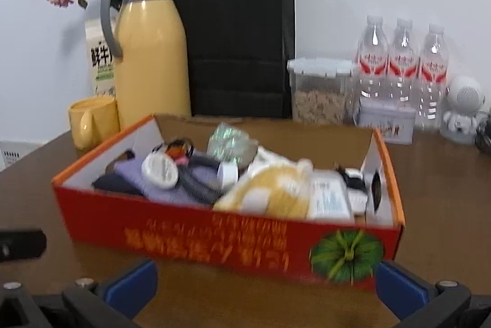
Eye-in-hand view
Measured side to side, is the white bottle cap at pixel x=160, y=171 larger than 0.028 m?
yes
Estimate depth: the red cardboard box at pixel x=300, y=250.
In camera coordinates, the red cardboard box at pixel x=300, y=250 has a depth of 0.258 m.
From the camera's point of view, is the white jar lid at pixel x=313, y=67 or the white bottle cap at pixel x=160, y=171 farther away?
Of the white bottle cap at pixel x=160, y=171 and the white jar lid at pixel x=313, y=67, the one sitting further away is the white jar lid.
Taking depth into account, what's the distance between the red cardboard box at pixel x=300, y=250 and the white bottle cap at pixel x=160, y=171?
The straight-line distance between the red cardboard box at pixel x=300, y=250 and the white bottle cap at pixel x=160, y=171 is 0.164 m.
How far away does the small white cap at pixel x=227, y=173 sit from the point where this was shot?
In this image, the depth of the small white cap at pixel x=227, y=173 is roughly 0.369 m.
